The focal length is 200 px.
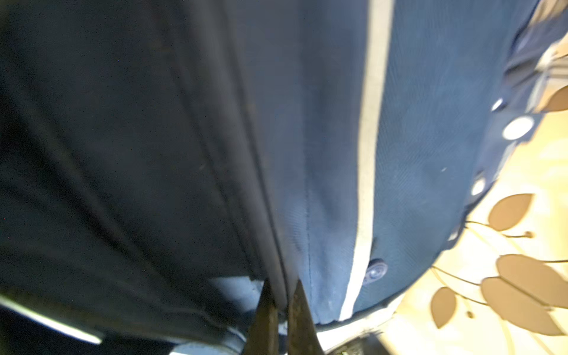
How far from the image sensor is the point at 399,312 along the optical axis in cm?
62.0

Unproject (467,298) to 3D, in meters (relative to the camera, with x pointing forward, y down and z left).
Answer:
(0.521, 0.298, -0.483)

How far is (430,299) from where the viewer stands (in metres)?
0.573

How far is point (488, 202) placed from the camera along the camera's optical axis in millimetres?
524

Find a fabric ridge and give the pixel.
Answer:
(274,261)

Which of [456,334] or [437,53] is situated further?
[456,334]

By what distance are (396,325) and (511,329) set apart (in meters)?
0.261

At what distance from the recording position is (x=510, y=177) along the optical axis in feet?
1.653

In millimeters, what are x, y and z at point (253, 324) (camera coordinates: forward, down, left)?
(66, 46, 10)

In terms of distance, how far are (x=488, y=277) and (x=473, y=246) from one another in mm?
70

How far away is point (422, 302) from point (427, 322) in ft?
0.150

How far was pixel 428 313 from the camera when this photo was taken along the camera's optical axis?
1.871 feet

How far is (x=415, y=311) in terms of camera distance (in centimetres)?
59.3

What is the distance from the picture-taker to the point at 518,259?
47.0 cm

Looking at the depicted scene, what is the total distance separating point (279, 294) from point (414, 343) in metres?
0.751

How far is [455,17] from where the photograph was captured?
6.8 cm

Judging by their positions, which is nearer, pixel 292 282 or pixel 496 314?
pixel 292 282
